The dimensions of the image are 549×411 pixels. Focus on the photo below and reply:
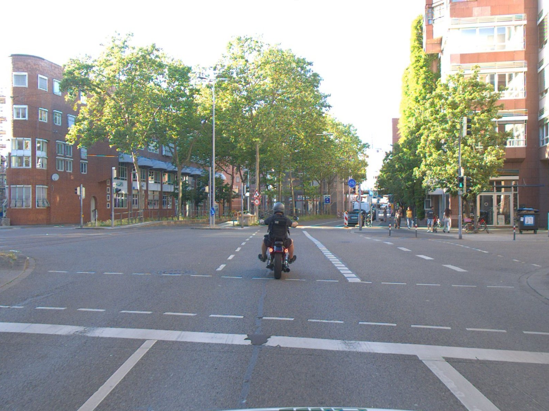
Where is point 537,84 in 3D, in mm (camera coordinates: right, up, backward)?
(20337, 8939, -42157)

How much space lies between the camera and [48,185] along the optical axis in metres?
63.5

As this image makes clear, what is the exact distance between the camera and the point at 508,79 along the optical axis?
44.2 m

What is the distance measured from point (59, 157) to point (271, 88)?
27.8 m

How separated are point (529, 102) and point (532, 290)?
119 ft

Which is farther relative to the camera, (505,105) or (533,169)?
(533,169)

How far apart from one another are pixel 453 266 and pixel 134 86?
40.5 meters

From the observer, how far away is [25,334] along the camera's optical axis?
6.75 meters

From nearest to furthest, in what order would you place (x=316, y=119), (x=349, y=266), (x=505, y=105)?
(x=349, y=266) < (x=505, y=105) < (x=316, y=119)

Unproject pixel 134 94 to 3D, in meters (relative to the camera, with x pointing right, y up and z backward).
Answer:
(-12.56, 9.54, -50.24)

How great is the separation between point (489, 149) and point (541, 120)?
11.5m

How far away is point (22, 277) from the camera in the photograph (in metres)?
12.2

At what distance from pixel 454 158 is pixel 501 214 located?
11.2 metres

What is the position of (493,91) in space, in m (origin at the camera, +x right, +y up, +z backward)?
(16.82, 8.36, -41.88)

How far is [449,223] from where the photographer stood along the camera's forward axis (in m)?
37.4

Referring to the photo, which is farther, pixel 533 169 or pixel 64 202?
pixel 64 202

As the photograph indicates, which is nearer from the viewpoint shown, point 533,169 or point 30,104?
point 533,169

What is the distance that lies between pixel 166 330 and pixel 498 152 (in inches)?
1279

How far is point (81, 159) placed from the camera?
229 ft

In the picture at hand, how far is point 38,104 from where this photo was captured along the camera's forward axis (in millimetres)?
61640

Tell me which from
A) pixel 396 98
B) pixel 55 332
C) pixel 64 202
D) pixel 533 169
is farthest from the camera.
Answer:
pixel 396 98

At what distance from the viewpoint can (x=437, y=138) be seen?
136 feet

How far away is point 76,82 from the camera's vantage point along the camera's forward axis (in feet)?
160
